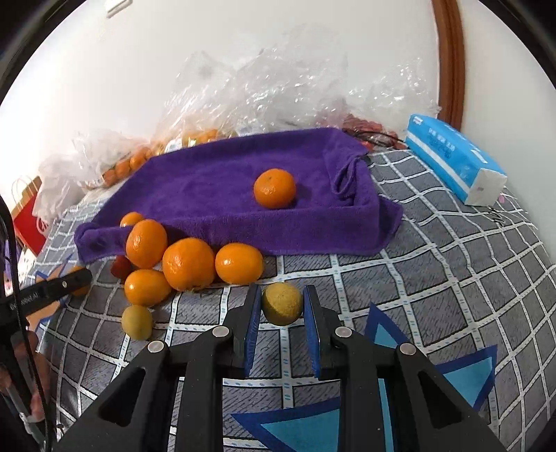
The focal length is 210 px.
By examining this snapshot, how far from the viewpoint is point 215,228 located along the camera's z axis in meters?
0.162

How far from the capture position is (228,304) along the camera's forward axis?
0.474 ft

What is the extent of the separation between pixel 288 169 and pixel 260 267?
0.164 m

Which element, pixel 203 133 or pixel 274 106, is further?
pixel 203 133

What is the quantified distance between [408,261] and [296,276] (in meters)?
0.088

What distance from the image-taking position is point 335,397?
0.089 metres

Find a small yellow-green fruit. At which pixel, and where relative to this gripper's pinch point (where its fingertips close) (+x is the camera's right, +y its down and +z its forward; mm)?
[281, 303], offset (-1, -2, -22)

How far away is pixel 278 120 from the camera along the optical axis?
1.037ft

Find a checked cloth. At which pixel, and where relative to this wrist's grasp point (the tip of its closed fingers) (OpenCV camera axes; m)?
(451, 264), offset (0.136, -0.014, 0.003)

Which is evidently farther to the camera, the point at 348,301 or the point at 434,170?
the point at 434,170

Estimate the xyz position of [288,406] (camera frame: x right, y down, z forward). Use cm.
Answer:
(0.4, 9.1, 8.9)

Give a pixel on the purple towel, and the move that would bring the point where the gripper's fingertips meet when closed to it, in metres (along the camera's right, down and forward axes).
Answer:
[222,187], offset (-0.076, -0.099, 0.130)

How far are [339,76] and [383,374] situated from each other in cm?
34.0

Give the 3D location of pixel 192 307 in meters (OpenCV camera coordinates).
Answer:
(-0.067, 0.053, 0.145)

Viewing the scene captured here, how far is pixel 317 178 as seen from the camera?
0.805ft

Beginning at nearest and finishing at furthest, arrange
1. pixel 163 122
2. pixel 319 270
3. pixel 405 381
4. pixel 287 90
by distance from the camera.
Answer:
pixel 405 381 → pixel 319 270 → pixel 287 90 → pixel 163 122

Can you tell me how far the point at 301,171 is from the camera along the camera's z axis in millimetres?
263

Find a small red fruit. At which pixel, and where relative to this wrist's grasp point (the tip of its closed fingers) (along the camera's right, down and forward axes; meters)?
(121, 267), offset (-0.156, -0.007, 0.034)

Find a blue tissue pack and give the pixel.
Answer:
(455, 157)

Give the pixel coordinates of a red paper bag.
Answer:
(28, 222)

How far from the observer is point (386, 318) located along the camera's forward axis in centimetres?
12.0

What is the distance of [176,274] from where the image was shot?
13.6 centimetres

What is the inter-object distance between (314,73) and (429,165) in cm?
20.9
